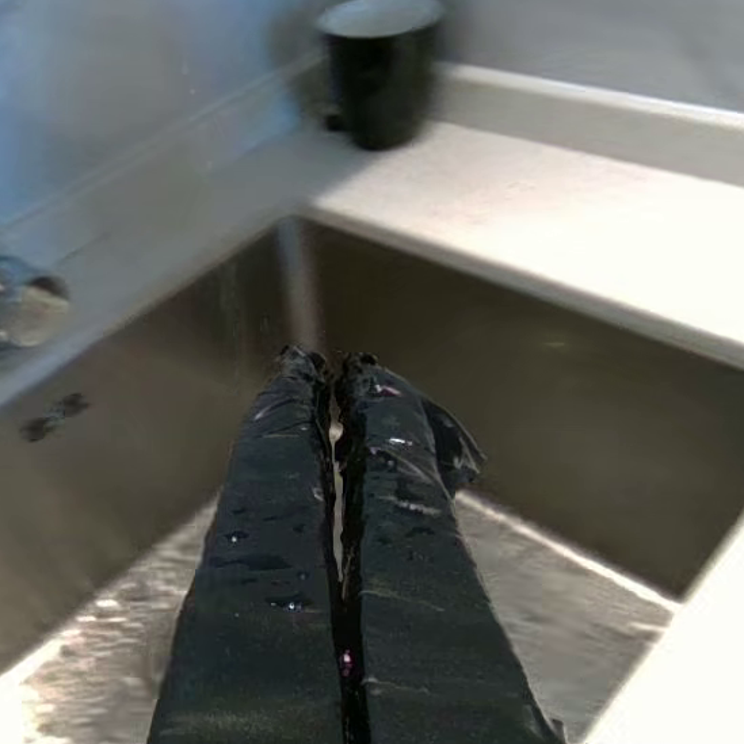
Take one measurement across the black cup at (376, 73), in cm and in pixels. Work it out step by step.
Physical span ~ 8.2 cm
Edge pixels: (329, 82), (436, 62)
Span in the image = sqrt((436 - 329)**2 + (82 - 62)**2) = 109 px
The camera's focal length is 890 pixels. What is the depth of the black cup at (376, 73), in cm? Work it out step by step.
Depth = focal length * physical span / span in the image = 890 * 8.2 / 109 = 67.0 cm
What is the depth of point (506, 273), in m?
0.581
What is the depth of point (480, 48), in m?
0.688
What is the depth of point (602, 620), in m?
0.619
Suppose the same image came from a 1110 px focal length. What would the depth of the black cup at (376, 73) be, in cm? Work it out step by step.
Depth = focal length * physical span / span in the image = 1110 * 8.2 / 109 = 83.5 cm
